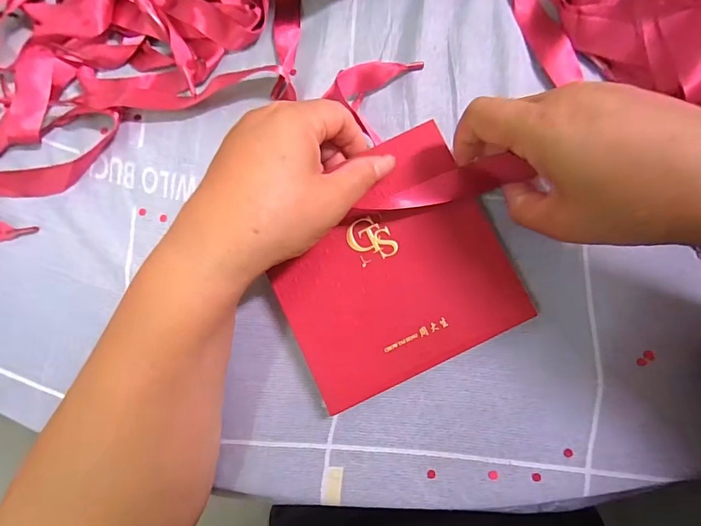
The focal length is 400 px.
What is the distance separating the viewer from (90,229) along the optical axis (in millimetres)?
291

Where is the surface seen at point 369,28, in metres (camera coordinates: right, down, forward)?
(0.014, -0.171, 0.292)

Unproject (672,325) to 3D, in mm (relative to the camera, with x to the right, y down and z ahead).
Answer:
(193, 38, 239)

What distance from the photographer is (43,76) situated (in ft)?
0.95

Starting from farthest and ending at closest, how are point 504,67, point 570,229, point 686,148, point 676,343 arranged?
point 504,67, point 676,343, point 570,229, point 686,148

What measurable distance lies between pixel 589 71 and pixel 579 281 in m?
0.15

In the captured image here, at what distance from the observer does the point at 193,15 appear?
11.43 inches

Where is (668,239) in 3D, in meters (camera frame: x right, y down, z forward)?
(0.132, -0.010, 0.165)

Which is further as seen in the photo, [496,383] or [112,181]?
[112,181]

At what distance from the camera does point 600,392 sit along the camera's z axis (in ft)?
0.80

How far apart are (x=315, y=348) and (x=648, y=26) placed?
11.28 inches

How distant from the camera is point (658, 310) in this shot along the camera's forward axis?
0.798ft

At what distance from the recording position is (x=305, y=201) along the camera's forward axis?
0.19 m

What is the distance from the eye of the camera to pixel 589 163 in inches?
6.91

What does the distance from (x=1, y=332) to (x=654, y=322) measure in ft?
1.46

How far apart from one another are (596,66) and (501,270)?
16.1 cm

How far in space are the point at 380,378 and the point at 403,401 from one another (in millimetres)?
26

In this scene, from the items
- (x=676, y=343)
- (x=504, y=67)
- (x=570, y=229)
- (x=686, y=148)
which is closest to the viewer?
(x=686, y=148)

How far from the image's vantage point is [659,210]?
0.531ft

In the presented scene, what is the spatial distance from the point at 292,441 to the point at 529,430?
14.8cm

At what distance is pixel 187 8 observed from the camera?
0.29 meters

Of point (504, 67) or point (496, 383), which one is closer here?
point (496, 383)
